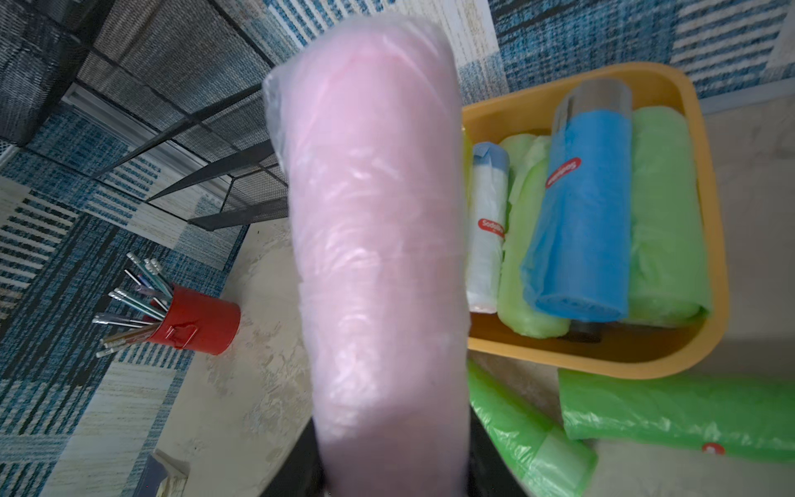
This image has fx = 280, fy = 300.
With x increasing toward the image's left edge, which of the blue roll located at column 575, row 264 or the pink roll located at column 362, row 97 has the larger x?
The pink roll.

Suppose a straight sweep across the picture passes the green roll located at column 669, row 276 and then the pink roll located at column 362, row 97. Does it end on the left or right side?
Left.

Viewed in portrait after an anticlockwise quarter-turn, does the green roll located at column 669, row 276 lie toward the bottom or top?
Top.

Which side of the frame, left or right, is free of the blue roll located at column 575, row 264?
Left.

